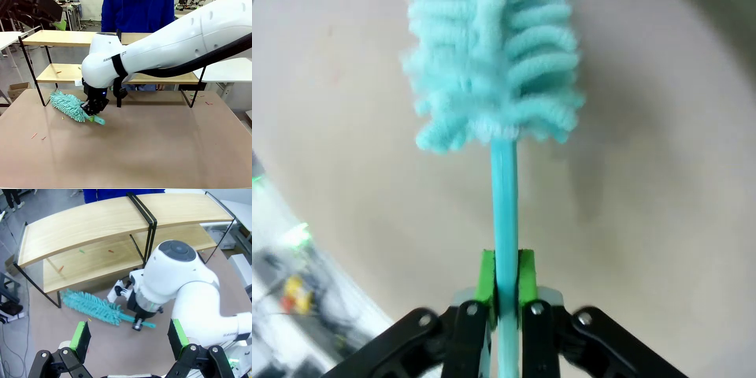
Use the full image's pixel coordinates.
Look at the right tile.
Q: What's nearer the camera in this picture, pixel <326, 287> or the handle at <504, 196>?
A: The handle at <504, 196> is closest.
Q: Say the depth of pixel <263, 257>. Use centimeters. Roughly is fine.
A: It's 60 centimeters away.
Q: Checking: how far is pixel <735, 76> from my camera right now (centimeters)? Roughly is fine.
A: Approximately 14 centimeters.
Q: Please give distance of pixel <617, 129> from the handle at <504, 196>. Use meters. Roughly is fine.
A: 0.11 meters
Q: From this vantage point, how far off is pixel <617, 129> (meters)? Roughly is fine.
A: 0.18 meters, roughly.
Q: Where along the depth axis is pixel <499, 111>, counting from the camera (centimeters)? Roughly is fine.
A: Approximately 10 centimeters.
